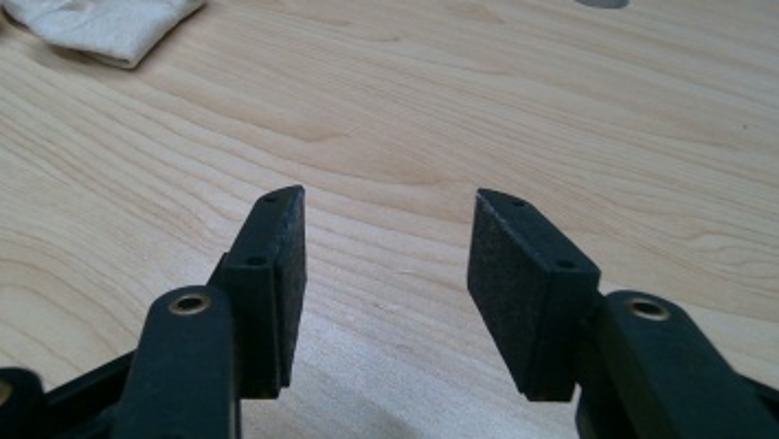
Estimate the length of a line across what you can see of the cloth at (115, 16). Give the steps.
Actual span ≈ 9.8 cm
Opposite edges: (4, 8), (179, 21)
Span in pixels = √((179 − 4)² + (21 − 8)²) = 175 px
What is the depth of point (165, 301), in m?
0.07
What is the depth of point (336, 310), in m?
0.15
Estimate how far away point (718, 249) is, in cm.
17.9
